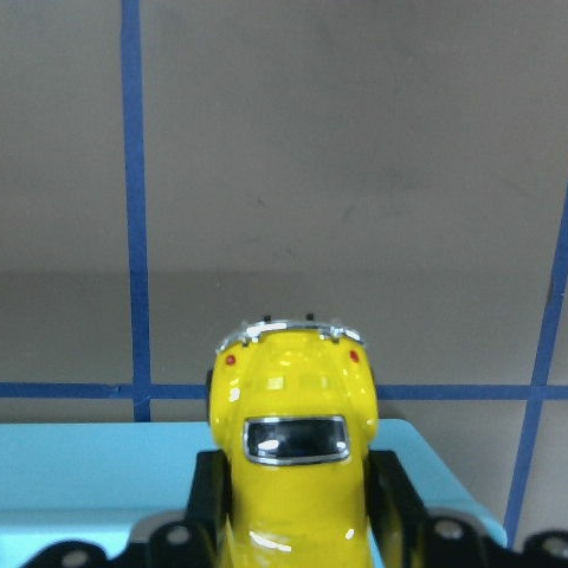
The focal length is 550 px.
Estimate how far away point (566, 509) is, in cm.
36.1
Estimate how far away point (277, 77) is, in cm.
27.9
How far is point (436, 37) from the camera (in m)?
0.276
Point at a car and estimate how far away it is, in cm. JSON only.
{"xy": [294, 417], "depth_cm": 14.0}
